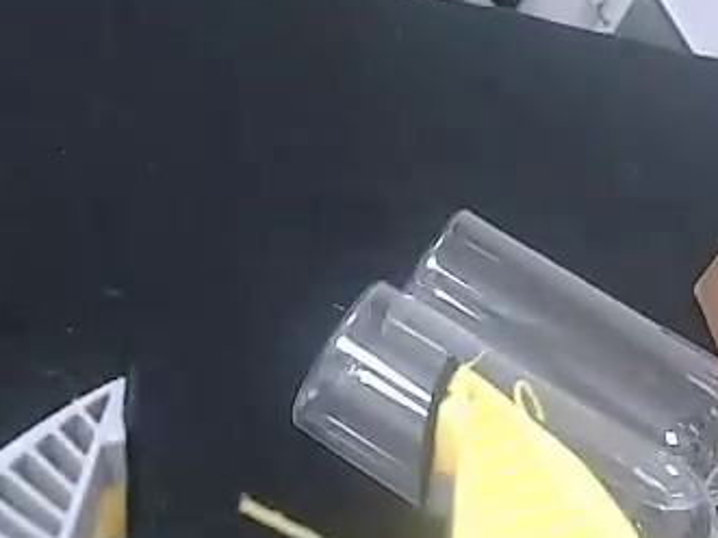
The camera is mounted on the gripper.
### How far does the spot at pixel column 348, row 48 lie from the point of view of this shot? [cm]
About 39.5 cm.

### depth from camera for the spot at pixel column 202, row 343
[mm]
Approximately 266 mm.

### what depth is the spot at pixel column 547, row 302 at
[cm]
26.8 cm or so.

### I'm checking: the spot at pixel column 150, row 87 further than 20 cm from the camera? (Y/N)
Y

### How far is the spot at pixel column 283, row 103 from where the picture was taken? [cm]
The spot at pixel column 283, row 103 sits about 35.6 cm away.

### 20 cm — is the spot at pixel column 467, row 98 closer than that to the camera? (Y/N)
N

